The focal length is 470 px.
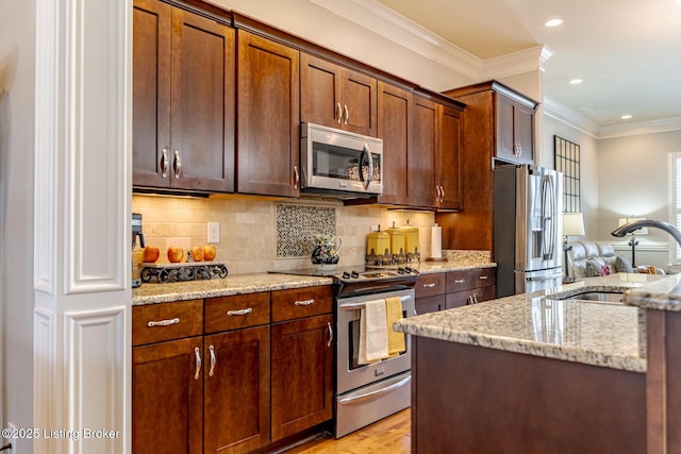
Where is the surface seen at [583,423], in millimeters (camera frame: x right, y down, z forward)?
(502, 407, 974)

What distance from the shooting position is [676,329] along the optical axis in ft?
2.67

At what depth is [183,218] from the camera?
107 inches

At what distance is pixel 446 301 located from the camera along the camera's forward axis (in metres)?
3.64

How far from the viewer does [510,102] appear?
444 centimetres

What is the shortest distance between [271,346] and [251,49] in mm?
1660

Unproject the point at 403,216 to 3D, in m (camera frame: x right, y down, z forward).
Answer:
(0.58, -0.10, 4.31)

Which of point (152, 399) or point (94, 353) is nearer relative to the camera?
point (94, 353)

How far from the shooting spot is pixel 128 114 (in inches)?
69.4

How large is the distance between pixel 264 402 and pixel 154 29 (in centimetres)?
192

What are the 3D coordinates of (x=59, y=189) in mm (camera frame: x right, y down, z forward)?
(-951, -126, 1593)

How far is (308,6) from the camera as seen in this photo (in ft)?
11.4

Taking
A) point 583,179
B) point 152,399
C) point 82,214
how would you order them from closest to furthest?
point 82,214, point 152,399, point 583,179

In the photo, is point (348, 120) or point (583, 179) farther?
point (583, 179)

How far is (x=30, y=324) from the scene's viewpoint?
1793 millimetres

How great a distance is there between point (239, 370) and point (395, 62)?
3088 millimetres

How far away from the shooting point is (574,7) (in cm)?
388

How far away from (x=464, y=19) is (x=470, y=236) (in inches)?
75.7

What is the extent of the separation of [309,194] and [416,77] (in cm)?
202

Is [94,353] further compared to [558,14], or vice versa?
[558,14]

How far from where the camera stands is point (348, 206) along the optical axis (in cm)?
375

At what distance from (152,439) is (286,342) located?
0.77 meters

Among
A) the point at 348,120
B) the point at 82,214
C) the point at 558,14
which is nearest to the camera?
the point at 82,214
